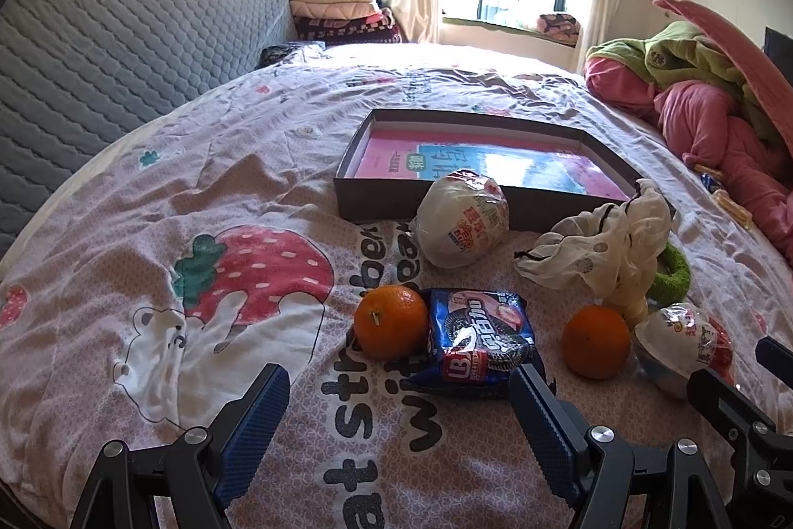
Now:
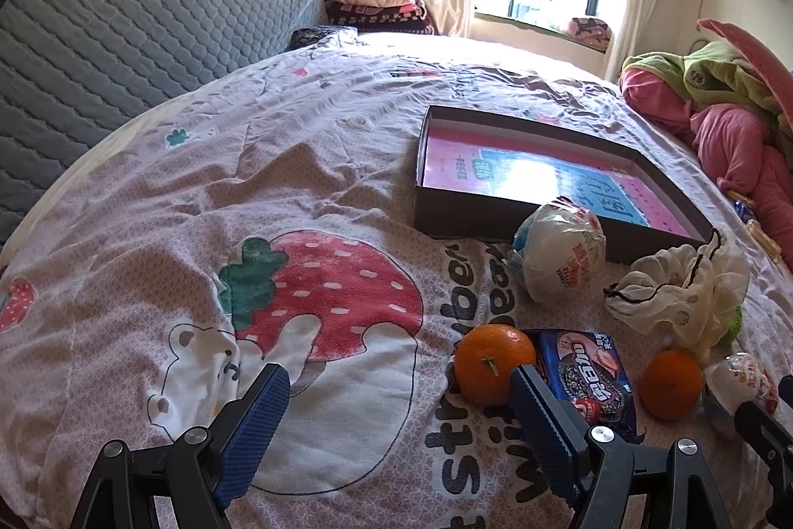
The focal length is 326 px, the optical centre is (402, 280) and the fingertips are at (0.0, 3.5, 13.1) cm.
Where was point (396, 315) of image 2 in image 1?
[308, 285]
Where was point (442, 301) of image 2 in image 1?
[352, 273]
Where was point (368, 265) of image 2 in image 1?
[289, 248]
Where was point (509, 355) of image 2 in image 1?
[395, 309]
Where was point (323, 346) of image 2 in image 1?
[246, 313]
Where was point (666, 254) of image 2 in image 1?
[587, 215]
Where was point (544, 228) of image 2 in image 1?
[438, 198]
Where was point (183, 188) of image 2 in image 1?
[152, 201]
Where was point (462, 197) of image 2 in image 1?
[374, 182]
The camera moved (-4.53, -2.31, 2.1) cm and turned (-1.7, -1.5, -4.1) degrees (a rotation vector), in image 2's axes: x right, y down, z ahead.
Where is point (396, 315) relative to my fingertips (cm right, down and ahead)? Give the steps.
In image 1: (308, 285)
Lens distortion: small
Corrected for the turn = (308, 285) rotated by (1.7, 1.5, 4.1) degrees = (317, 269)
Parallax in x = 317 - 396 = -79 px
Pixels from centre = 317 - 402 = -85 px
Depth = (focal length * move right - pixels from centre * move ahead) / parallax = (326 * (-4.53) - (-85) * 2.1) / (-79) = (-1476.78 - (-178.5)) / (-79) = -1298.28 / (-79) = 16.4 cm
Right of the camera = (x - centre x) * depth / focal length = (396 - 402) * 16.4 / 326 = -0.3 cm
Down from the camera = (y - centre y) * depth / focal length = (315 - 280) * 16.4 / 326 = 1.8 cm
Offset = (right, down, depth) - fingertips = (-0.3, 1.8, 16.4) - (0.0, 3.5, 13.1) = (-0.3, -1.7, 3.3) cm
Between the fingers? no
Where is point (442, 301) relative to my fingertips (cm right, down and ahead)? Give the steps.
In image 1: (352, 273)
Lens distortion: small
Corrected for the turn = (352, 273) rotated by (1.7, 1.5, 4.1) degrees = (362, 260)
Parallax in x = 362 - 442 = -80 px
Pixels from centre = 362 - 402 = -40 px
Depth = (focal length * move right - pixels from centre * move ahead) / parallax = (326 * (-4.53) - (-40) * 2.1) / (-80) = (-1476.78 - (-84)) / (-80) = -1392.78 / (-80) = 17.4 cm
Right of the camera = (x - centre x) * depth / focal length = (442 - 402) * 17.4 / 326 = 2.1 cm
Down from the camera = (y - centre y) * depth / focal length = (301 - 280) * 17.4 / 326 = 1.1 cm
Offset = (right, down, depth) - fingertips = (2.1, 1.1, 17.4) - (0.0, 3.5, 13.1) = (2.1, -2.4, 4.3) cm
Between the fingers? no
